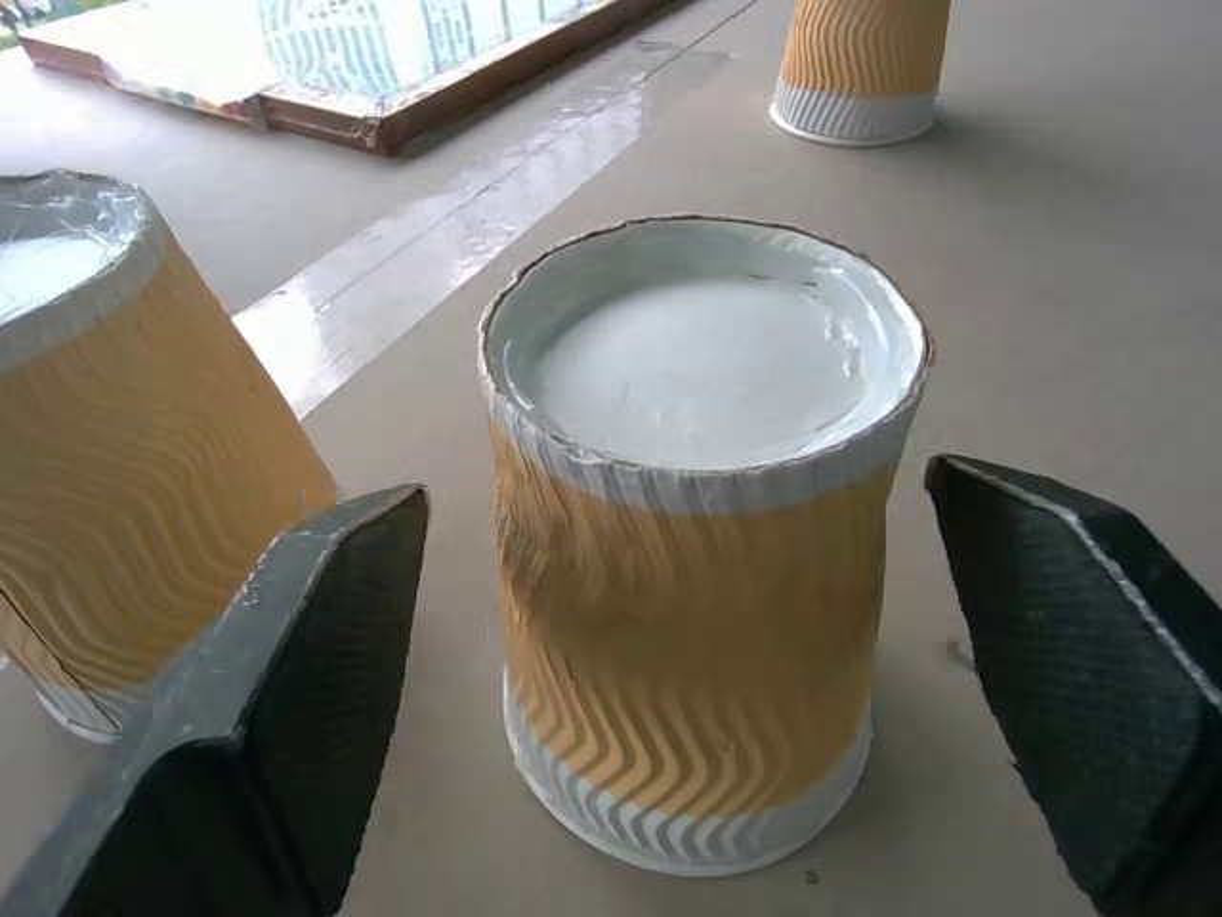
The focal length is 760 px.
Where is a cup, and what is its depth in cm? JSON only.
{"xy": [701, 381], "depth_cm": 9.0}
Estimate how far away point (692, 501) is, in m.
0.079
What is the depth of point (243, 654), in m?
0.063
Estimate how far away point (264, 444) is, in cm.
14.0
